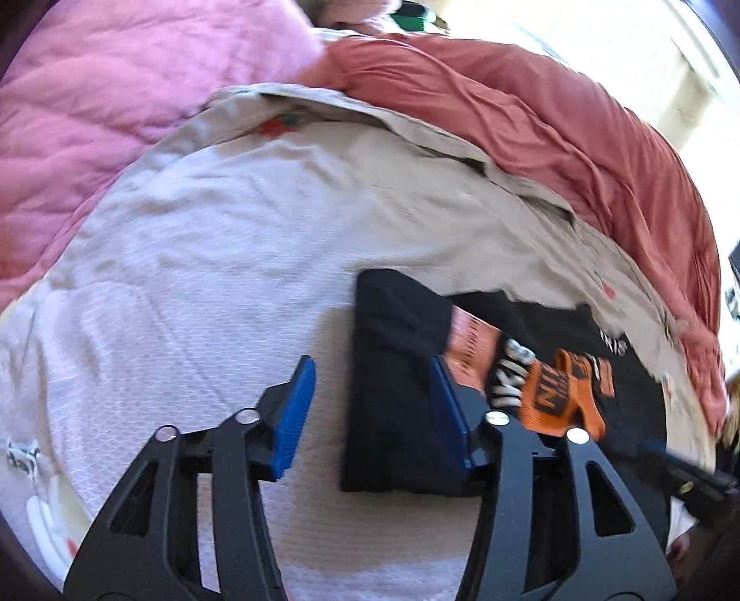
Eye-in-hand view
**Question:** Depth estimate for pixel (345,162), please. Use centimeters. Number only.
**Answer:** 28.2

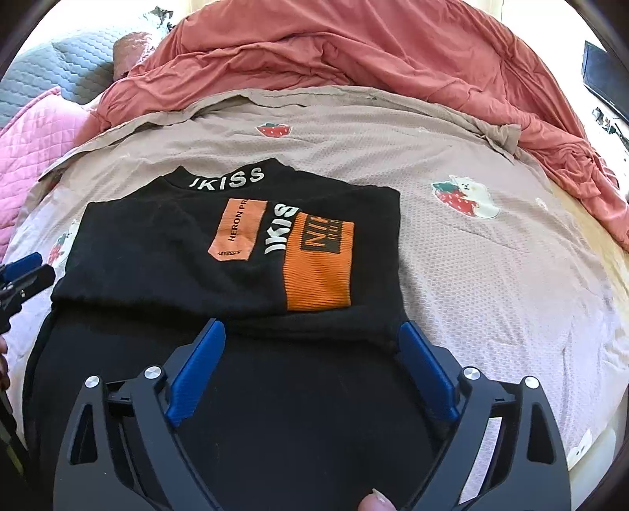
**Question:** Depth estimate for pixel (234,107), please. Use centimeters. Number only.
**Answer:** 40.3

